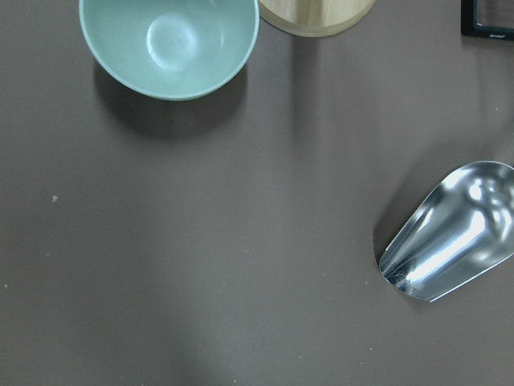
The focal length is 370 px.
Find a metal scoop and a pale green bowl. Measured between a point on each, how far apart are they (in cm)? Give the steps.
Metal scoop: pixel (458, 235), depth ≈ 35.4 cm
Pale green bowl: pixel (172, 50), depth ≈ 33.0 cm
Offset across the image ≈ 31.5 cm
Depth offset = 35.4 - 33.0 = 2.4 cm
Total distance = √(offset across the image² + depth offset²) = √(31.5² + 2.4²) = 31.6 cm
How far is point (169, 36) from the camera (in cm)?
32.9
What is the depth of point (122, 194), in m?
0.330
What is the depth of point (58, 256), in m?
0.322
